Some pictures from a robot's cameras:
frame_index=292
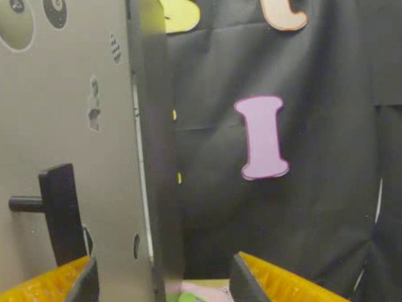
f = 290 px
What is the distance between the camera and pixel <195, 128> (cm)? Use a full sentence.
Pixel <195, 128> sits 104.7cm from the camera.
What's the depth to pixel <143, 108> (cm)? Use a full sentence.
Pixel <143, 108> has a depth from the camera of 47.7cm.
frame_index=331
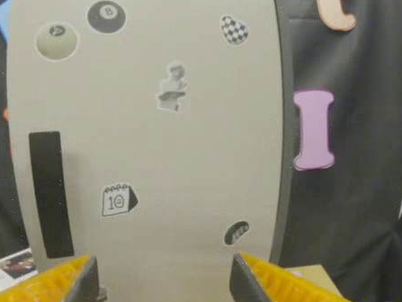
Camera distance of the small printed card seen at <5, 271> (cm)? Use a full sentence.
The small printed card seen at <5, 271> sits 64.9cm from the camera.
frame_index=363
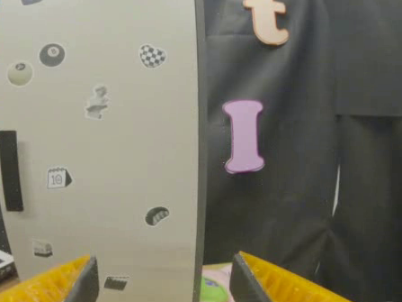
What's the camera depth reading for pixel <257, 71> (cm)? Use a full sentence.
The photo places pixel <257, 71> at a depth of 110.3cm.
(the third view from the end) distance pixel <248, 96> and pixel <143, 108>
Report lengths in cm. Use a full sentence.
Measured point to point, pixel <248, 96> and pixel <143, 108> are 62.2cm apart.
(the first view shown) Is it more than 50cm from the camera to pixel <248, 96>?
Yes
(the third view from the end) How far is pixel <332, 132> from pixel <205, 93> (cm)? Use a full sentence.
In the real scene, pixel <332, 132> and pixel <205, 93> are separated by 49.0cm, point to point.
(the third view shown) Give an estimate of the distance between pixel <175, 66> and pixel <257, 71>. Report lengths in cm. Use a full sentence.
The distance from pixel <175, 66> to pixel <257, 71> is 66.5cm.
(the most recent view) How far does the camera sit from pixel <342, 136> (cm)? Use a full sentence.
Relative to the camera, pixel <342, 136> sits at a depth of 118.1cm.
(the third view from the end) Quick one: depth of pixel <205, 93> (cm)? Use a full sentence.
Measured from the camera, pixel <205, 93> is 103.3cm away.
